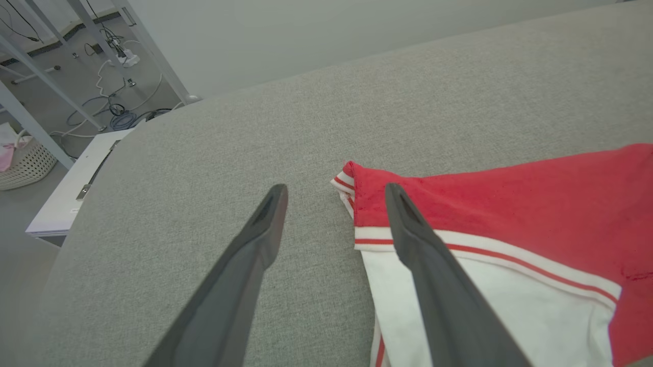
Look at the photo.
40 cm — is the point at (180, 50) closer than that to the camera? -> No
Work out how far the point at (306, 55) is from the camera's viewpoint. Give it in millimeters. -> Roughly 596 mm
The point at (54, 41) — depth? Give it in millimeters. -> Roughly 1878 mm
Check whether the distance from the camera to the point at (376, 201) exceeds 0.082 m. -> Yes
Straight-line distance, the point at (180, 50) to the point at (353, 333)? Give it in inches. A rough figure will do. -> Roughly 25 in
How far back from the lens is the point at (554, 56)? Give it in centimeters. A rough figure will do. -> Roughly 30 cm
